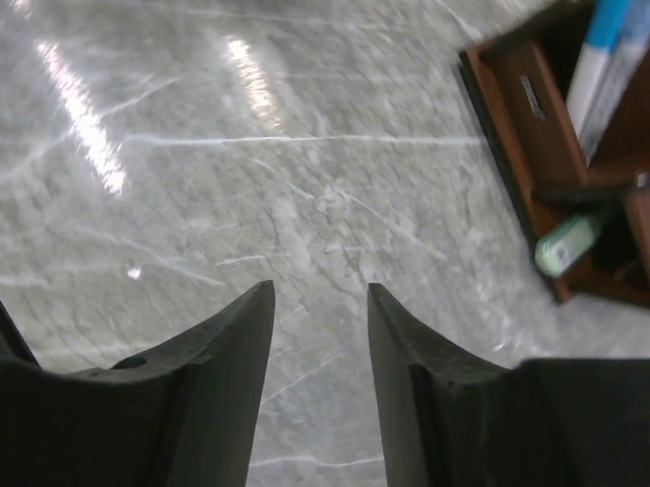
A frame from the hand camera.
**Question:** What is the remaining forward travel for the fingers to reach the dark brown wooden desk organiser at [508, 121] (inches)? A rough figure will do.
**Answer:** About 6 inches.

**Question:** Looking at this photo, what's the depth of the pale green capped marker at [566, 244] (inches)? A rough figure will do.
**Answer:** About 11 inches.

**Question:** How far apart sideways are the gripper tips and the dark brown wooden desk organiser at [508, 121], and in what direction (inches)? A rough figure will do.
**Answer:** Right 5 inches.

